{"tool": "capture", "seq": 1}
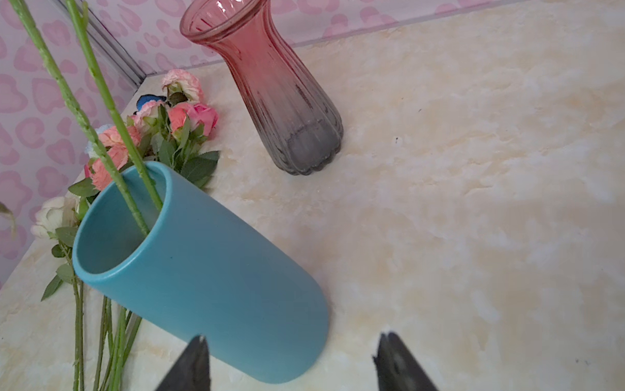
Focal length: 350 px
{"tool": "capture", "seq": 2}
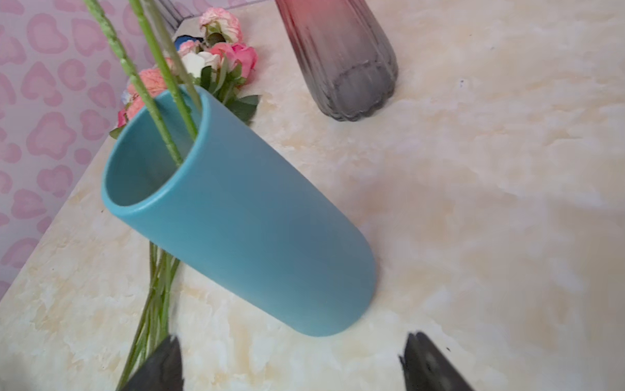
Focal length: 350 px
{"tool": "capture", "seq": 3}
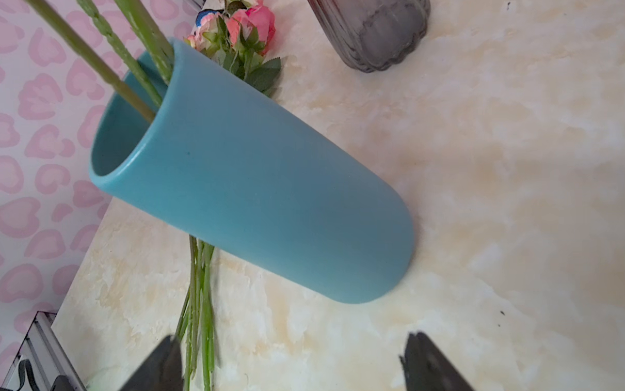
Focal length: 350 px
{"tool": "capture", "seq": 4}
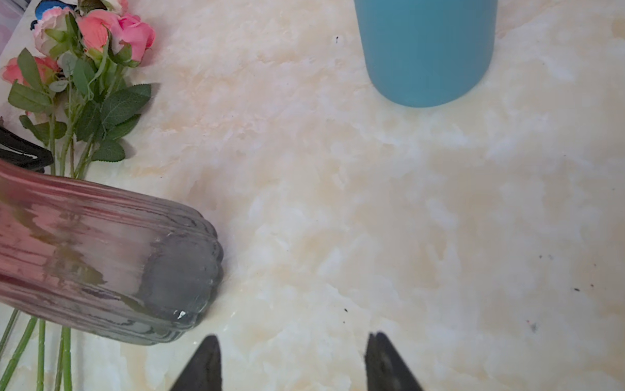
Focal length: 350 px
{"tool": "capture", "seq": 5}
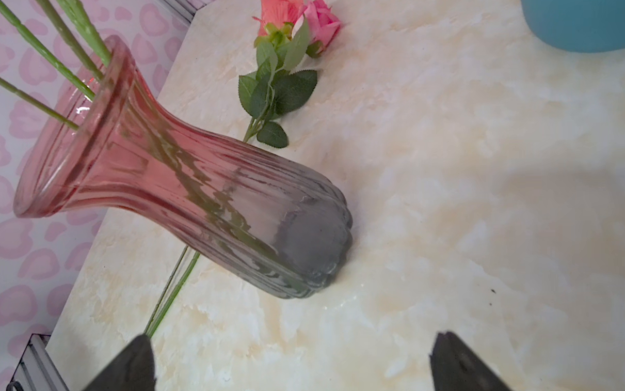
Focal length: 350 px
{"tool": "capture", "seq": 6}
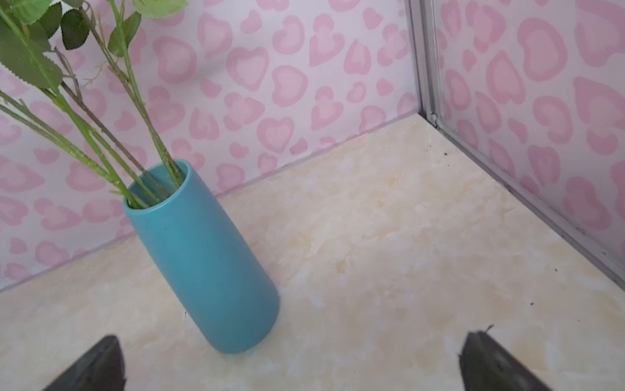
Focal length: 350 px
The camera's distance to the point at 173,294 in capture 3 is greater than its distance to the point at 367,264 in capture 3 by 7.9 in.
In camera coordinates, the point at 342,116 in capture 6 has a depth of 26.2 in.
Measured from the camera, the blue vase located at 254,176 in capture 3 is 6.3 in away.
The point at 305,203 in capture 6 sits 22.5 in from the camera.
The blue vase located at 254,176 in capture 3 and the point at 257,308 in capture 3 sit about 8.8 in from each other.
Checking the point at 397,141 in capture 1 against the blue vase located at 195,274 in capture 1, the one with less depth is the blue vase located at 195,274 in capture 1.
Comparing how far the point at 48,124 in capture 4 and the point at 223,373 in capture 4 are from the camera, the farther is the point at 48,124 in capture 4.
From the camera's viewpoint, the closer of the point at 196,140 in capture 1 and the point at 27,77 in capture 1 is the point at 196,140 in capture 1.
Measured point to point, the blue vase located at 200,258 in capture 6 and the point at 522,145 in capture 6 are 17.9 in apart.
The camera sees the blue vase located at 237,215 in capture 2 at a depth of 6.8 in.
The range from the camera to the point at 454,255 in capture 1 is 13.1 in.
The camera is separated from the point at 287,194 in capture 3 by 7.0 in.
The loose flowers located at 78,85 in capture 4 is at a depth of 15.4 in.
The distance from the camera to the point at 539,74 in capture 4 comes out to 10.5 in.
